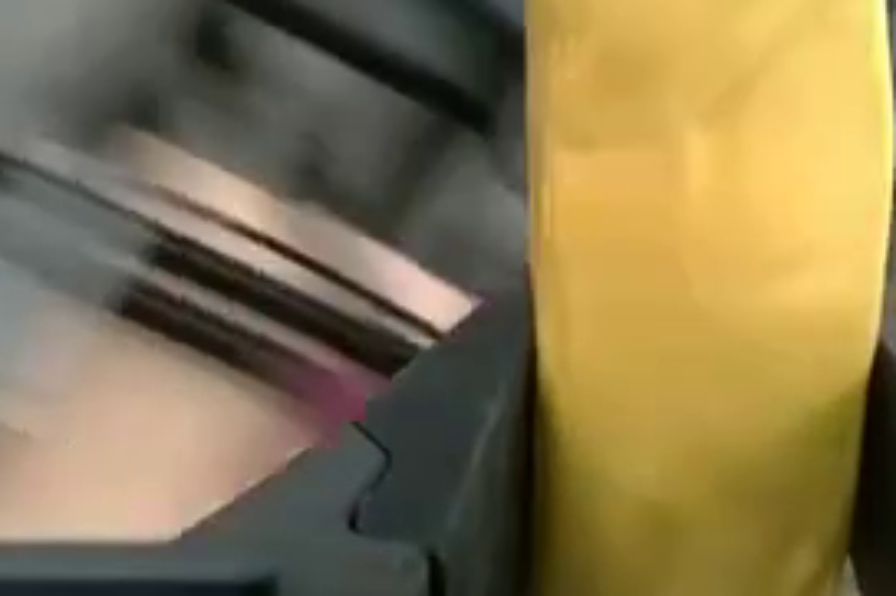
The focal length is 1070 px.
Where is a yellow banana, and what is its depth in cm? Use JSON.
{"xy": [700, 116], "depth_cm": 8.2}
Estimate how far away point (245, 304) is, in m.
0.77
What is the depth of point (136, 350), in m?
0.69
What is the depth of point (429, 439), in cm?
7.1
